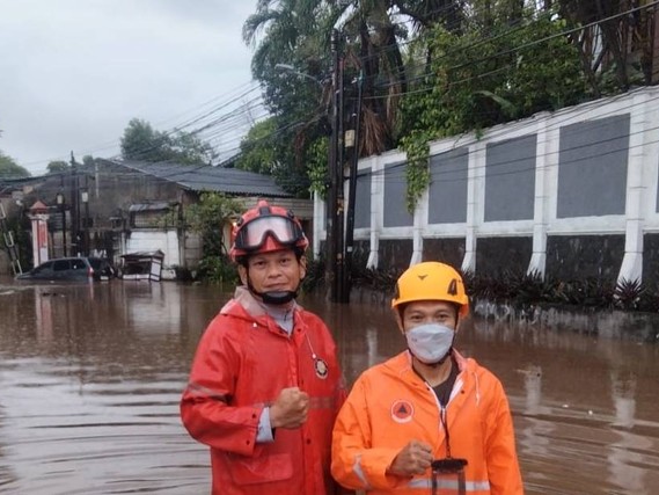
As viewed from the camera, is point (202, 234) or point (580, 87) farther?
point (202, 234)

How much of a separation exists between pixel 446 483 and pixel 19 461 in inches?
157

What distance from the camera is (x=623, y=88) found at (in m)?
12.6

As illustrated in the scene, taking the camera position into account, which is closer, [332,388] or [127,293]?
[332,388]

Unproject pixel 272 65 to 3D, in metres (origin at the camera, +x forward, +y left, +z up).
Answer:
(21.50, 1.94, 6.22)

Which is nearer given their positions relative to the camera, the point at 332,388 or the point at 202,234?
the point at 332,388

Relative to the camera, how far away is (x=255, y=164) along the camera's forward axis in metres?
30.9

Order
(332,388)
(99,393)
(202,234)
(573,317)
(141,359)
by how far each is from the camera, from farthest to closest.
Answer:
(202,234), (573,317), (141,359), (99,393), (332,388)

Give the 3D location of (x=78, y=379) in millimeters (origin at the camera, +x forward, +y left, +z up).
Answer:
(7569, 3037, -1595)

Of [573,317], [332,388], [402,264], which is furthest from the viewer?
[402,264]

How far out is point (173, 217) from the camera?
84.0 feet

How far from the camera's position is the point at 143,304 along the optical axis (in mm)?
16522

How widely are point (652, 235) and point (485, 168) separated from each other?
171 inches

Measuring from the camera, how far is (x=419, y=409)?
197 cm

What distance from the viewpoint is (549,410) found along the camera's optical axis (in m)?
6.09

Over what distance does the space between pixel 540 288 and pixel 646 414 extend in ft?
19.7

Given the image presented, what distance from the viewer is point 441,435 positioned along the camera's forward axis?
194 centimetres

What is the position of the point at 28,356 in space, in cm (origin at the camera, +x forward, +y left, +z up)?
(921, 443, -160)

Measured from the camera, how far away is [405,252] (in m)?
16.8

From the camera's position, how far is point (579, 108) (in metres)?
11.6

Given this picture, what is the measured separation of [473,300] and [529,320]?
1487mm

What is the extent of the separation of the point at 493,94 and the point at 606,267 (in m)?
4.68

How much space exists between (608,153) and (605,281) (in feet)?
7.43
